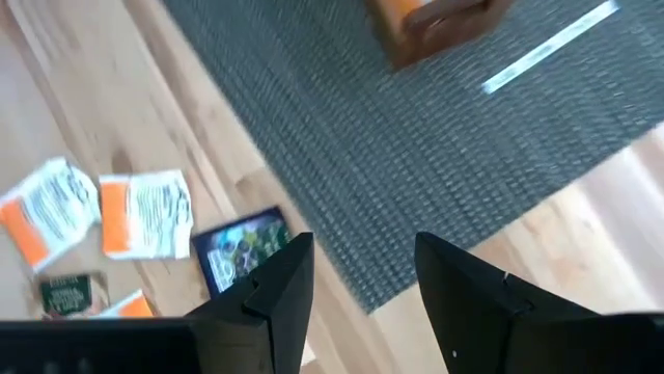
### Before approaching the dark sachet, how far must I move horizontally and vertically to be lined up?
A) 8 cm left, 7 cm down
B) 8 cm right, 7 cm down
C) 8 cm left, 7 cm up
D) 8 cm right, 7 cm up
A

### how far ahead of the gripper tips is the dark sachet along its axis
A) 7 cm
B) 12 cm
B

